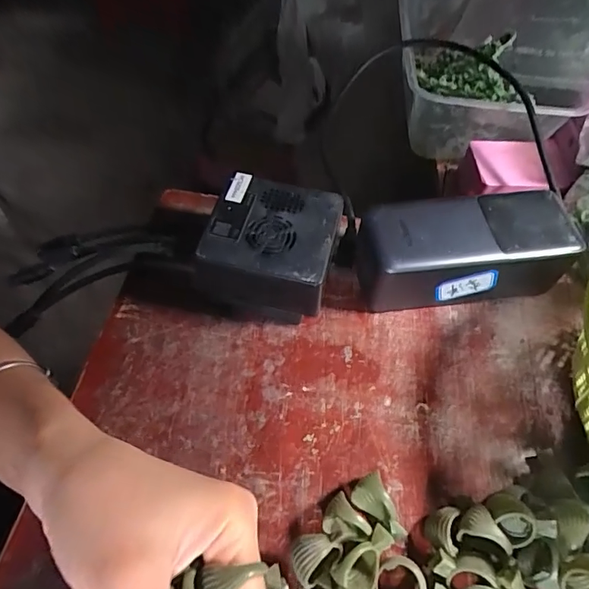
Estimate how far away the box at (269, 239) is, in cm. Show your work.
Edges: (283, 183), (251, 312)
Actual size ≈ 8.5 cm
Size in pixels = √((283 - 251)² + (312 - 183)²) = 133 px
Focal length ≈ 470 px
Distance from the camera = focal length × actual size / size in pixels = 470 × 8.5 / 133 = 30.0 cm
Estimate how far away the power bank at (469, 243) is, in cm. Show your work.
Edges: (355, 263), (583, 239)
Actual size ≈ 15.0 cm
Size in pixels = √((583 - 355)² + (263 - 239)²) = 229 px
Distance from the camera = focal length × actual size / size in pixels = 470 × 15.0 / 229 = 30.8 cm
